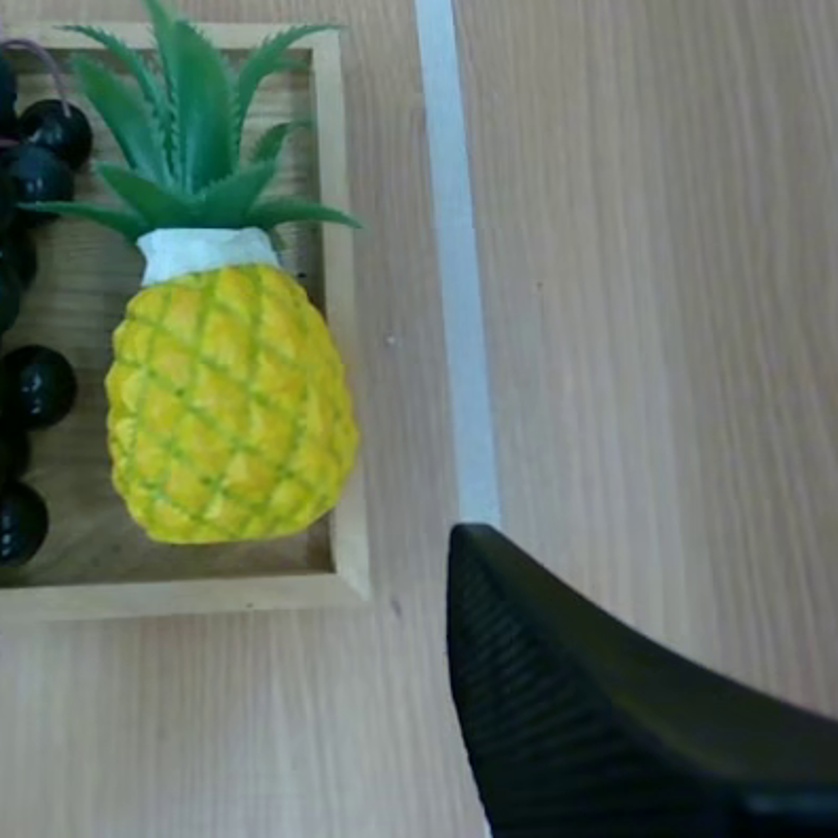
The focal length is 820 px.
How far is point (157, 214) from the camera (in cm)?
18.5
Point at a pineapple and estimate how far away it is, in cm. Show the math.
Position in the image: (233, 436)
Edges: (162, 5), (248, 538)
Size in the image = sqrt((248 - 162)**2 + (538 - 5)**2) = 540 px
True size ~ 12.1 cm
Distance = focal length * true size / size in the image = 820 * 12.1 / 540 = 18.4 cm
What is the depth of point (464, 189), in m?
0.254
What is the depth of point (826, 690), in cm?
23.9
